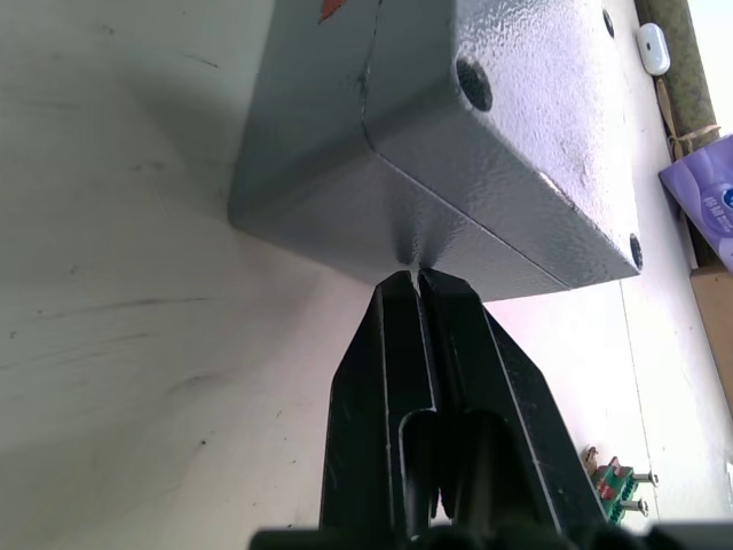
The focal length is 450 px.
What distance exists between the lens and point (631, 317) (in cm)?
27.5

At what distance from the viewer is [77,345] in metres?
0.068

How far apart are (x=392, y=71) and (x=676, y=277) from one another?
0.431 m

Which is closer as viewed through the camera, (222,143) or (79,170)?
(79,170)

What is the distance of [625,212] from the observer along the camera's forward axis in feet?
0.328

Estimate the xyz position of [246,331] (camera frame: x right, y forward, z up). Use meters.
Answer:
(-0.024, 0.089, -0.012)

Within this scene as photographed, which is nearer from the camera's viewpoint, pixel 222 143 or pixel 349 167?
pixel 349 167

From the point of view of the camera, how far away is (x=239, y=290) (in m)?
0.090

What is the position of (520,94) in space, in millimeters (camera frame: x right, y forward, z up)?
(23, 68, 27)

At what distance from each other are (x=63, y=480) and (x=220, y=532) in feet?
0.093

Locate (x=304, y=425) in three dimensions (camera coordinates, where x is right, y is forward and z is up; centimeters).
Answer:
(-1.3, 9.5, -3.3)

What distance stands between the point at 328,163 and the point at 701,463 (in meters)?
0.399

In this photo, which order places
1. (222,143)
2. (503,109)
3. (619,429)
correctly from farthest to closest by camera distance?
(619,429), (222,143), (503,109)

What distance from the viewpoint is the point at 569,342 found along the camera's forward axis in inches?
7.89

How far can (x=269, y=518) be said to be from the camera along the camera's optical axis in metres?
0.086

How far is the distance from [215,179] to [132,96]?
0.067 ft

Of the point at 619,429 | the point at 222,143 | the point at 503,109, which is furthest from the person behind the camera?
the point at 619,429

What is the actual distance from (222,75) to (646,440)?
11.08 inches

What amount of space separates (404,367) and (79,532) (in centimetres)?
5.4

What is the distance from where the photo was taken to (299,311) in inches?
3.91

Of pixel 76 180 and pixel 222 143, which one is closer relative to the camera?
pixel 76 180

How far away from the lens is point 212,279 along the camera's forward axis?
86 mm

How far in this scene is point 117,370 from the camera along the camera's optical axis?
0.072m
